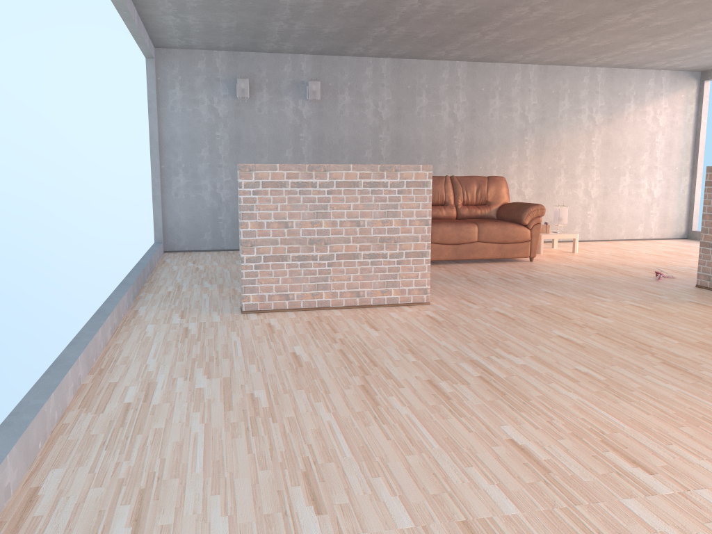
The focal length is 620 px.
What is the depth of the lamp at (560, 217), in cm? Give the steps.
Edges: (560, 205), (559, 232)
True span: about 34.9 cm
Span in the image = sqrt((560 - 559)^2 + (232 - 205)^2) = 27 px
Depth = focal length * true span / span in the image = 620 * 34.9 / 27 = 801.4 cm
